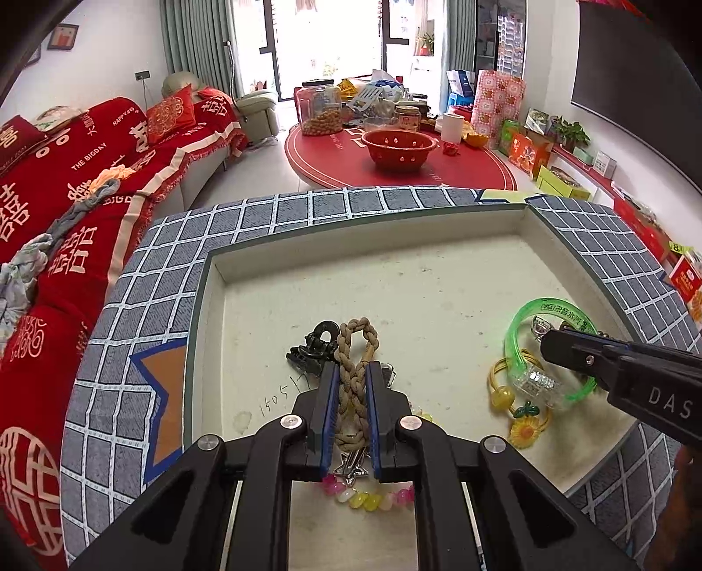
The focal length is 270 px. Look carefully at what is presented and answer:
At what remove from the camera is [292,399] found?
142mm

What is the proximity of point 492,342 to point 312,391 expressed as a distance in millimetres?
123

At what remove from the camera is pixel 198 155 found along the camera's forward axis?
110.6 cm

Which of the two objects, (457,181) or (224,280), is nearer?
(224,280)

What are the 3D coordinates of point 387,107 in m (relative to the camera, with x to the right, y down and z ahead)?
(0.128, -0.748, 0.852)

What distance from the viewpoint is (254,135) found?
5.999 ft

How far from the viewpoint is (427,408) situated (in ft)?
0.446

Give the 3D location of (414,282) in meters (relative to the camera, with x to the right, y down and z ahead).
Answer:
(0.044, -0.013, 0.194)

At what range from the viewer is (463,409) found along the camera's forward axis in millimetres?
134

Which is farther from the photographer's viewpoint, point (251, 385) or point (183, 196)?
point (183, 196)

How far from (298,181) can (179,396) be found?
1.579 meters

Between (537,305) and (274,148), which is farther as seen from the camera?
(274,148)

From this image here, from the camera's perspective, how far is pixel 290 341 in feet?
0.546

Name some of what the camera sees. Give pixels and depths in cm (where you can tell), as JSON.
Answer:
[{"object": "tray", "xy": [211, 281], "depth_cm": 17.4}, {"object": "braided cord", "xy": [353, 352]}]

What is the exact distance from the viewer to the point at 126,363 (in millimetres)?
157

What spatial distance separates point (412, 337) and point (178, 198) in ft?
4.135

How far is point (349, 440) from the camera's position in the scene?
113mm

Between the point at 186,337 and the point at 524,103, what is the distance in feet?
9.249
